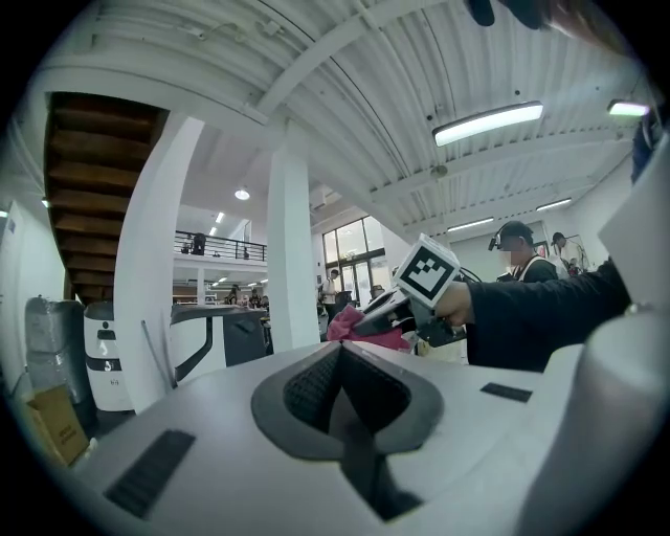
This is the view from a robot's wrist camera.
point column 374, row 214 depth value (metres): 2.73
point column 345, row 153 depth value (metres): 1.64
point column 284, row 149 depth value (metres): 1.09
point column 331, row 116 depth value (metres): 1.15
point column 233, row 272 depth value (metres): 5.89
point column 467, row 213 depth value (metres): 3.10
